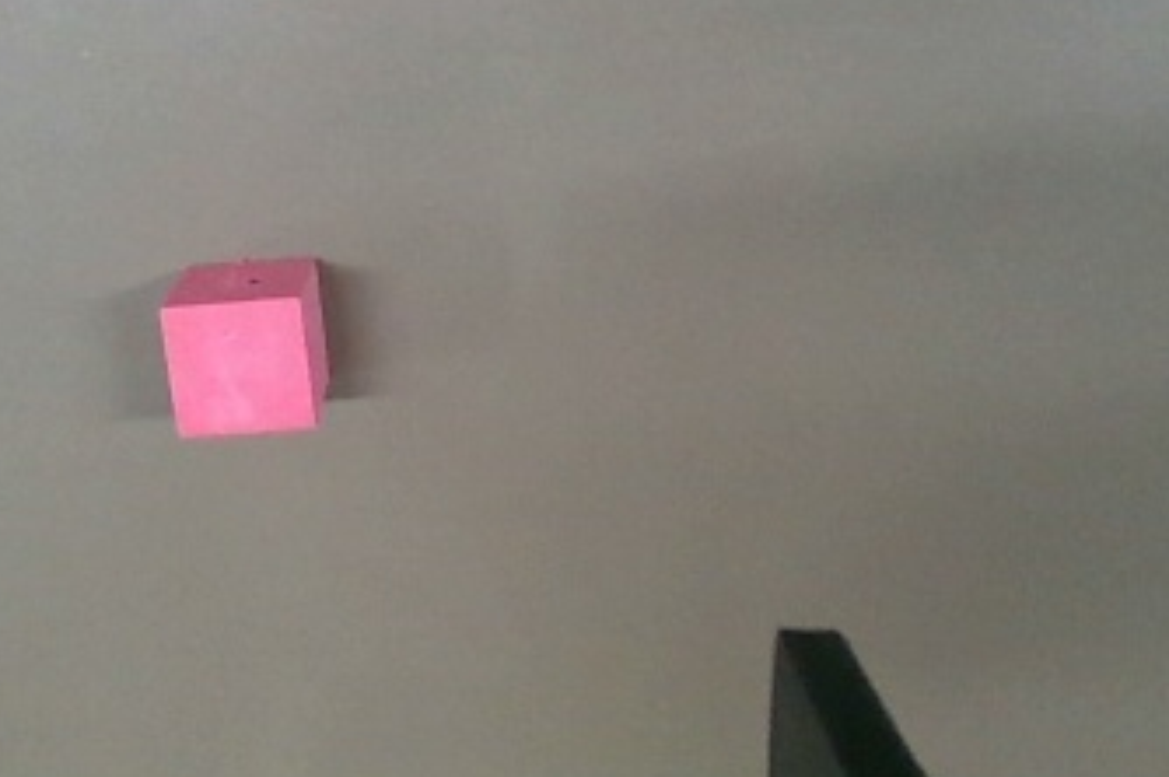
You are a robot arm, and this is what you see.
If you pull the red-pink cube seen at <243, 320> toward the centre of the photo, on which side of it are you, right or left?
right
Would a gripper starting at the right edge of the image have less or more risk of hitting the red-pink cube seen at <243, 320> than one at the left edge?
less
